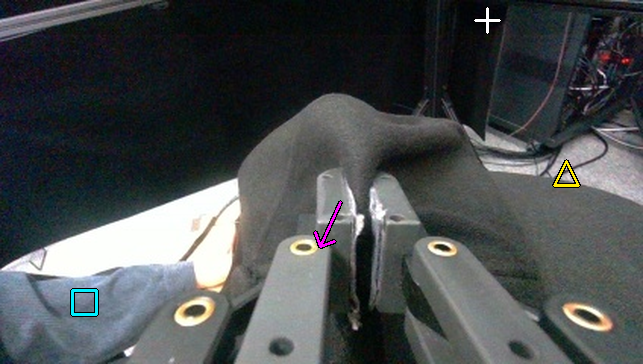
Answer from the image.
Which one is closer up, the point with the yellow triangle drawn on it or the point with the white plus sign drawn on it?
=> The point with the white plus sign drawn on it.
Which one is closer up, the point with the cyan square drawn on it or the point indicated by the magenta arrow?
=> The point indicated by the magenta arrow.
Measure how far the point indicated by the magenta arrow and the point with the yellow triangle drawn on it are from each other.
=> Around 1.80m.
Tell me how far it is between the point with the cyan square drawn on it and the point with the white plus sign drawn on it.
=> Around 1.45m.
